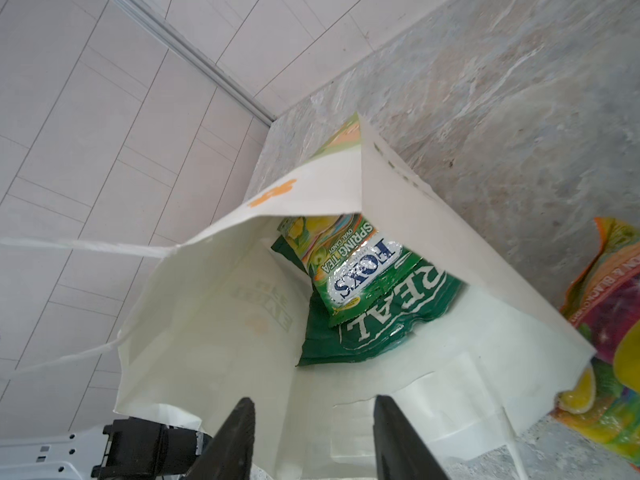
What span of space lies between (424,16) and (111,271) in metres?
0.815

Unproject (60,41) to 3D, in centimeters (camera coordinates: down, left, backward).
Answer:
(-39.5, 55.3, -58.9)

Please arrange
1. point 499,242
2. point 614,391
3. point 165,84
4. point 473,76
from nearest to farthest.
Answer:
point 614,391 < point 499,242 < point 473,76 < point 165,84

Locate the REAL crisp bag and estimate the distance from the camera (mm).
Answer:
(380, 328), 266 mm

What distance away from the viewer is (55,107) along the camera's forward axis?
1.915ft

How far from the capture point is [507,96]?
0.992ft

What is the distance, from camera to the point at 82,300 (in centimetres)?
60.2

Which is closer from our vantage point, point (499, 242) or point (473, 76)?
point (499, 242)

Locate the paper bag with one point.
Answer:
(210, 311)

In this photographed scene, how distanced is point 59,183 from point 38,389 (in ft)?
1.388

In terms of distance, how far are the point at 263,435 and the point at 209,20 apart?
78.4 cm

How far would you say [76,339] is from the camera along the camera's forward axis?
1.946ft

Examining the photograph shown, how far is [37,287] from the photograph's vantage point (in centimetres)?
55.7

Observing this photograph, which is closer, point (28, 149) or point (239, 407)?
point (239, 407)

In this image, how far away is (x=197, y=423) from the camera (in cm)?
19.2

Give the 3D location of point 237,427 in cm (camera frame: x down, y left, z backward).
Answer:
(5.1, 2.4, -7.4)

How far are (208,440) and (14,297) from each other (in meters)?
0.501

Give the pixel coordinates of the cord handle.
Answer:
(68, 245)

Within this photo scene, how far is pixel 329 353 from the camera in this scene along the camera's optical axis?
0.937 ft

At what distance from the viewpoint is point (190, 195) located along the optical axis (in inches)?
29.55
